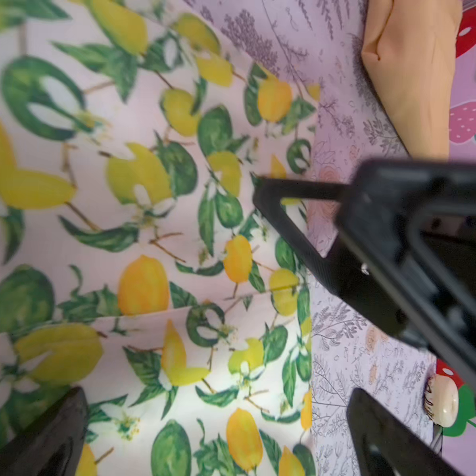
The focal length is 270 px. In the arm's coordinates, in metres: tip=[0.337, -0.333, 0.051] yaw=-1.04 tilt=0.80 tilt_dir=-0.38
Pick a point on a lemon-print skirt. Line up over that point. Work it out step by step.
Lemon-print skirt: pixel (66, 137)
Spot straight below the gripper: (177, 375)
Gap right in the image ≈ -0.042 m
Gap up in the image ≈ 0.085 m
Image right, in the arm's axes = (cos(yaw), sin(yaw)) = (cos(-1.04), sin(-1.04)) = (0.506, -0.862)
Image up, in the arm's axes = (-sin(yaw), cos(yaw)) = (0.862, 0.506)
Move = gap right × image right + gap up × image up = -0.042 × (0.506, -0.862) + 0.085 × (0.862, 0.506) = (0.052, 0.079) m
Target = tip + move = (0.337, -0.333) + (0.052, 0.079) = (0.389, -0.254) m
Length of the move = √(0.052² + 0.079²) = 0.095 m
Lined up to begin with (within 0.02 m)? 0.095 ≥ 0.02, so no
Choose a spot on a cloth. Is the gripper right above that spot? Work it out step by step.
Cloth: pixel (410, 30)
Spot straight below the gripper: (177, 375)
Gap right in the image ≈ 0.204 m
Gap up in the image ≈ 0.218 m
Image right, in the arm's axes = (cos(yaw), sin(yaw)) = (cos(-1.04), sin(-1.04)) = (0.506, -0.862)
Image up, in the arm's axes = (-sin(yaw), cos(yaw)) = (0.862, 0.506)
Move = gap right × image right + gap up × image up = 0.204 × (0.506, -0.862) + 0.218 × (0.862, 0.506) = (0.291, -0.066) m
Target = tip + move = (0.337, -0.333) + (0.291, -0.066) = (0.628, -0.399) m
Length of the move = √(0.291² + (-0.066)²) = 0.298 m
Lined up (within 0.02 m)? 0.298 ≥ 0.02, so no
